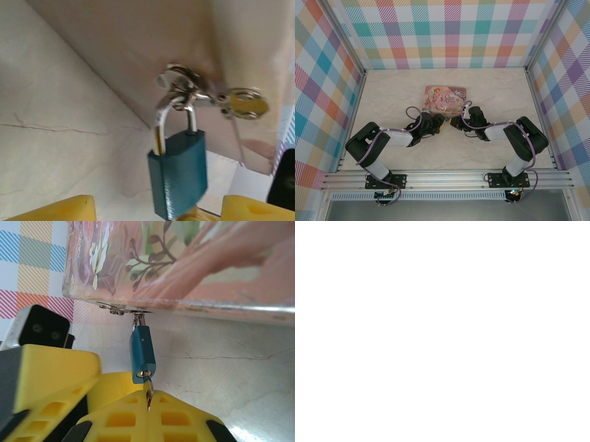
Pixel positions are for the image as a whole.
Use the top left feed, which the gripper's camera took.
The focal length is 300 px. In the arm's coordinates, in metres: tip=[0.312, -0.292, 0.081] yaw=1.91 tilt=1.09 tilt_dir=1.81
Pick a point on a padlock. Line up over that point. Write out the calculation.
Padlock: pixel (177, 173)
Spot straight below the gripper: (22, 151)
Offset right in the picture: about 0.012 m
Offset up in the picture: about 0.006 m, ignoring height (the point only appears below the landing spot because of the viewpoint)
Picture right, in the arm's axes = (cos(yaw), sin(yaw)) = (cos(1.91), sin(1.91)) = (-0.333, 0.943)
Picture up, in the arm's axes = (-sin(yaw), cos(yaw)) = (-0.943, -0.333)
Move = offset right * picture right + offset up * picture up = 0.012 * (-0.333, 0.943) + 0.006 * (-0.943, -0.333) = (-0.010, 0.009) m
Goal = tip + move = (0.312, -0.292) + (-0.010, 0.009) = (0.302, -0.283) m
Distance to move = sqrt((-0.010)^2 + 0.009^2) = 0.013 m
Lined up to begin with (within 0.02 m)? 0.013 < 0.02, so yes
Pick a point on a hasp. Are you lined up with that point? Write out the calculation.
Hasp: pixel (179, 79)
Spot straight below the gripper: (22, 151)
Offset right in the picture: about 0.026 m
Offset up in the picture: about 0.033 m
Picture right, in the arm's axes = (cos(yaw), sin(yaw)) = (cos(1.91), sin(1.91)) = (-0.333, 0.943)
Picture up, in the arm's axes = (-sin(yaw), cos(yaw)) = (-0.943, -0.333)
Move = offset right * picture right + offset up * picture up = 0.026 * (-0.333, 0.943) + 0.033 * (-0.943, -0.333) = (-0.040, 0.014) m
Goal = tip + move = (0.312, -0.292) + (-0.040, 0.014) = (0.272, -0.278) m
Distance to move = sqrt((-0.040)^2 + 0.014^2) = 0.042 m
Lined up (within 0.02 m)? 0.042 >= 0.02, so no
